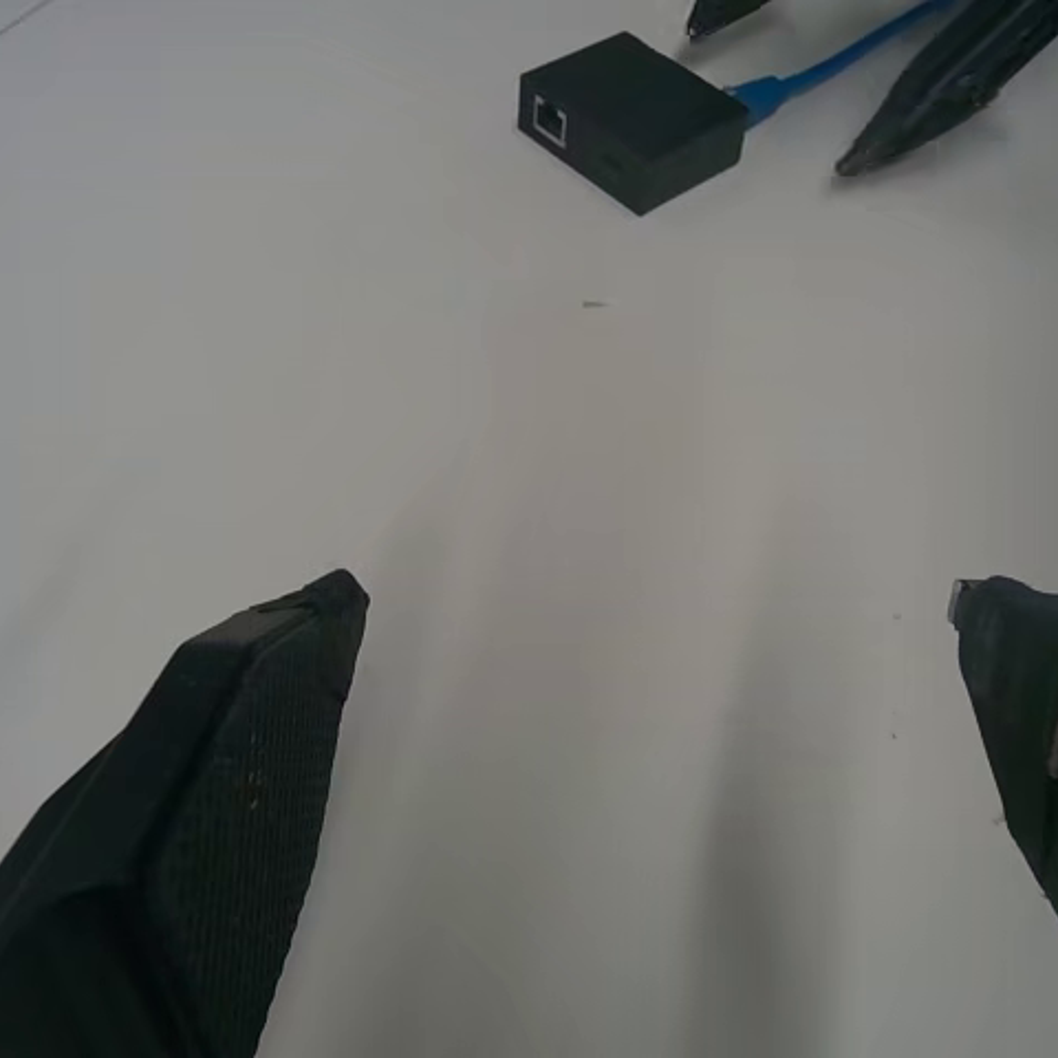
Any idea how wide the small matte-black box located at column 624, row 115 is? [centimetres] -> About 5.8 centimetres.
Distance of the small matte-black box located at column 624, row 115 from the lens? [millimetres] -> About 246 millimetres.
